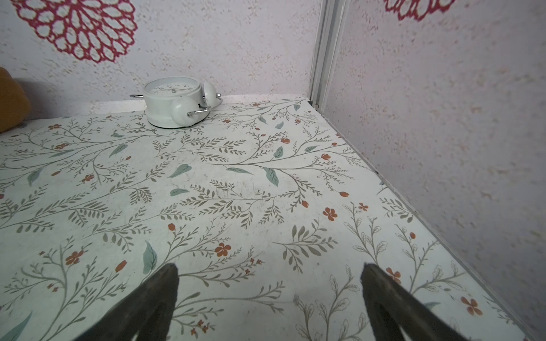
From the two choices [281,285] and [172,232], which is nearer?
[281,285]

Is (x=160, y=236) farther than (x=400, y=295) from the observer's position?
Yes

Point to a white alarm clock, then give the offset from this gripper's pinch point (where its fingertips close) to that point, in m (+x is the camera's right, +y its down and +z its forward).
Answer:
(174, 100), offset (-0.168, -0.158, 0.234)

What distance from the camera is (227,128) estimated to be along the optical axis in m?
0.362

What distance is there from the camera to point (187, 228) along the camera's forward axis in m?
0.209

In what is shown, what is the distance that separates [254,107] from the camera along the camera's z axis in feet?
1.420

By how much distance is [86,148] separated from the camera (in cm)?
30.1

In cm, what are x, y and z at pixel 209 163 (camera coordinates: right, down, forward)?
(-9.3, -0.5, 28.8)

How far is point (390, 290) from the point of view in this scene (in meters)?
0.075

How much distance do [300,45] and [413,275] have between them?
1.492 ft

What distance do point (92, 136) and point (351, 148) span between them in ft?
1.448

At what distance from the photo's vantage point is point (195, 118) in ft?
1.163

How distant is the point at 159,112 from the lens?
0.338 metres

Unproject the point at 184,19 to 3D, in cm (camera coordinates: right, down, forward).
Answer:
(-17.0, -26.9, 37.2)

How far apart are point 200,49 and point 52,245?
381 millimetres

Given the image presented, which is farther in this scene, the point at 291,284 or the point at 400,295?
the point at 291,284

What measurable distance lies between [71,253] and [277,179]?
23.0 centimetres

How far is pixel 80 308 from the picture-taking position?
0.154 m
